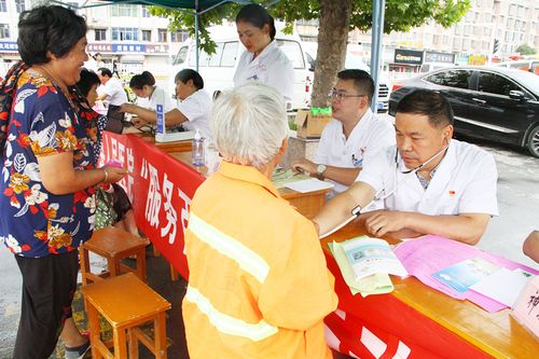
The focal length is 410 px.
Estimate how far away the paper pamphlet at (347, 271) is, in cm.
119.8
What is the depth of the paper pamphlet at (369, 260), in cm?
130.0
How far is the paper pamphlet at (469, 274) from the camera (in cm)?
126.7
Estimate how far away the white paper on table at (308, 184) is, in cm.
202.6
